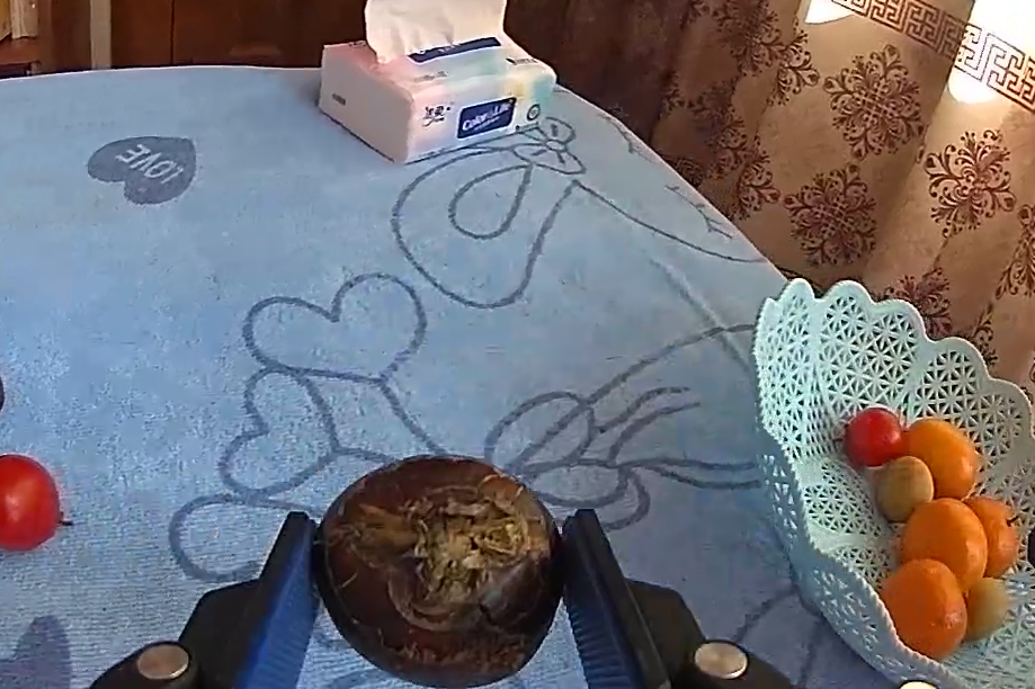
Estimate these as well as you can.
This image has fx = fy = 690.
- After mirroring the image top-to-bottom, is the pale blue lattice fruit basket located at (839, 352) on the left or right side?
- Right.
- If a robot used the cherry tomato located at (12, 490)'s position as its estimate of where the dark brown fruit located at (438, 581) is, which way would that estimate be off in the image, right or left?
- Left.
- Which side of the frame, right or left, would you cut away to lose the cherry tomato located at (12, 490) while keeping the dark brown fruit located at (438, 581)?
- Left.
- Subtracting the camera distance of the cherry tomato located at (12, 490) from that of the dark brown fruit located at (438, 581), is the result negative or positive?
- Negative.
